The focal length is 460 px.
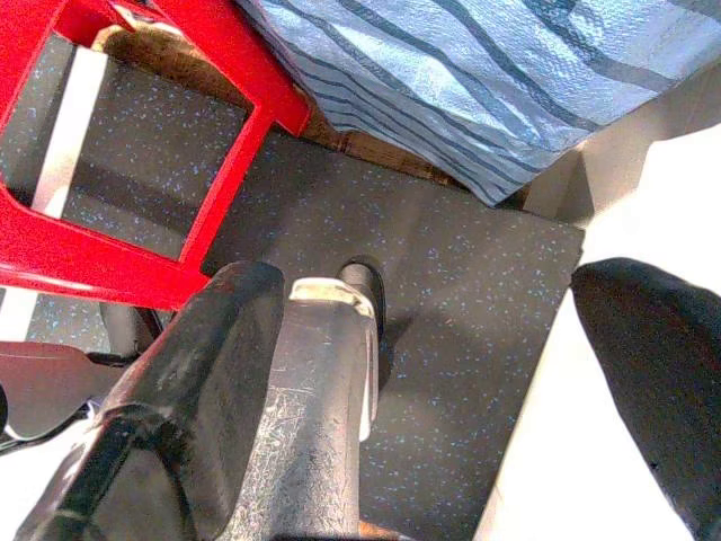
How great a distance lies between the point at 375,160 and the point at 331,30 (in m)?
0.351

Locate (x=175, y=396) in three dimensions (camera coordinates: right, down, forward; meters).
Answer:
(-0.023, 0.016, 0.056)

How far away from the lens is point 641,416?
7.9 centimetres

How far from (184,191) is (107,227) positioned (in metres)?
0.120

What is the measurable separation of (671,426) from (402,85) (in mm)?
316

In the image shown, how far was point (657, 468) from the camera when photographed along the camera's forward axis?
0.075 m

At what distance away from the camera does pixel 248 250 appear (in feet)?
2.092

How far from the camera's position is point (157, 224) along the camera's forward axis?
25.16 inches

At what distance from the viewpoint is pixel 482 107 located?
32.8 centimetres

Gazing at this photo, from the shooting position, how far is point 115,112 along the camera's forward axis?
63.2cm

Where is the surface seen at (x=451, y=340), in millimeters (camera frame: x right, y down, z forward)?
(124, 103, 626)

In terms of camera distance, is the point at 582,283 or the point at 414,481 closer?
the point at 582,283

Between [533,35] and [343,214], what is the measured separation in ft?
1.378

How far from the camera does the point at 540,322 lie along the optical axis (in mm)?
615

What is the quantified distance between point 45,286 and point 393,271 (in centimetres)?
39.6

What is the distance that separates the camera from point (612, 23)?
0.656 ft

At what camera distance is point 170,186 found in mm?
636

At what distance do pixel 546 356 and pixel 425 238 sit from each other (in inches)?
8.95

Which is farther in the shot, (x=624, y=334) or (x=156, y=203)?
(x=156, y=203)

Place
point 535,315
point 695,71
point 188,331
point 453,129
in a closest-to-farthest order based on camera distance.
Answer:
point 188,331 → point 695,71 → point 453,129 → point 535,315

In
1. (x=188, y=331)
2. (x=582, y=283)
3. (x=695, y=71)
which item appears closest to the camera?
(x=188, y=331)

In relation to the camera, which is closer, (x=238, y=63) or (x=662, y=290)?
(x=662, y=290)

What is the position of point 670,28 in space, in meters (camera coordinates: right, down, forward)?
(0.136, -0.104, 0.200)
